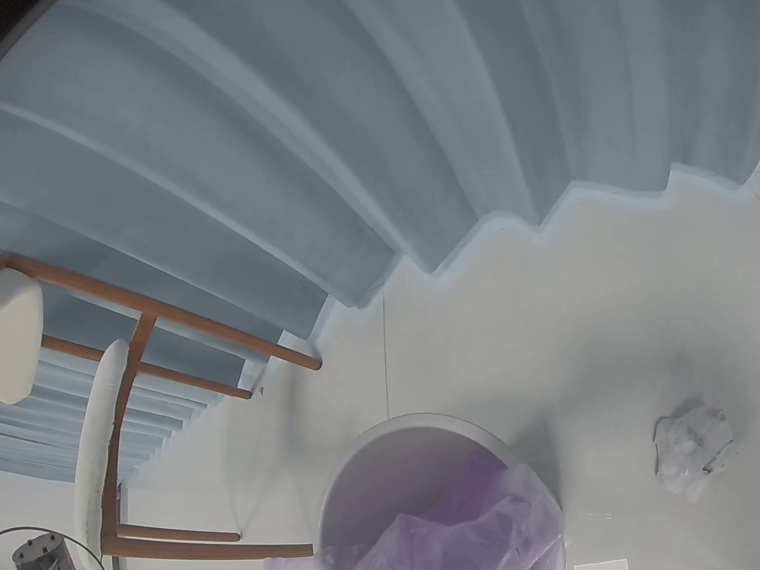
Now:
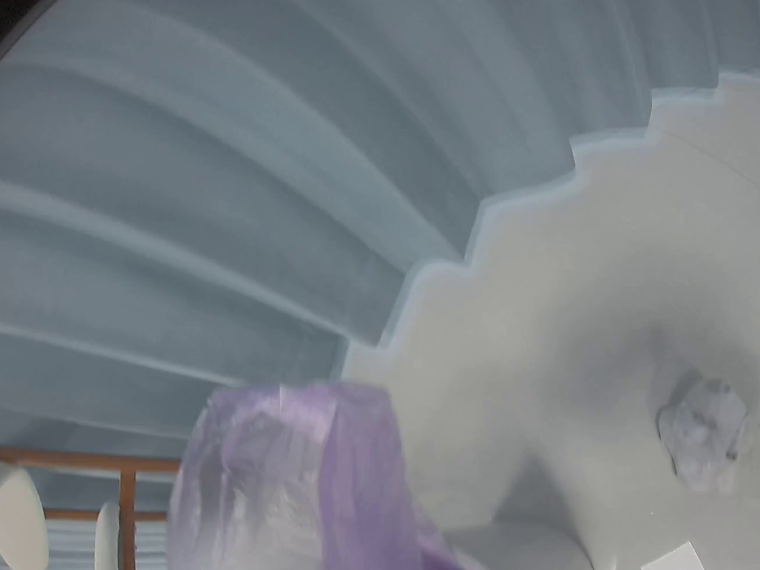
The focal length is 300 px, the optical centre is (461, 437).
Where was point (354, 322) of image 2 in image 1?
[421, 244]
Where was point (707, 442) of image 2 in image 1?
[691, 454]
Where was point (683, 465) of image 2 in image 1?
[665, 466]
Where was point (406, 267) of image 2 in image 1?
[482, 212]
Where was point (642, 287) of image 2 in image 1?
[683, 314]
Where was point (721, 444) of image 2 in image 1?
[702, 458]
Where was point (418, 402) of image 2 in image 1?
[452, 337]
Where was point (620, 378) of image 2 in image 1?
[638, 379]
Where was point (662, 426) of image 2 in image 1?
[659, 431]
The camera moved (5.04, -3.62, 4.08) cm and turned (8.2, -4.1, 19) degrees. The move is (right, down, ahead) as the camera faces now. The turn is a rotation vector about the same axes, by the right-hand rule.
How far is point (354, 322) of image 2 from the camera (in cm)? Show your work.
Match in image 1: (421, 244)
Lens distortion: too large to triangulate
Depth ≈ 47.9 cm
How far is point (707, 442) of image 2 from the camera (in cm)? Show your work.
Match in image 1: (691, 454)
Lens distortion: too large to triangulate
Depth ≈ 23.6 cm
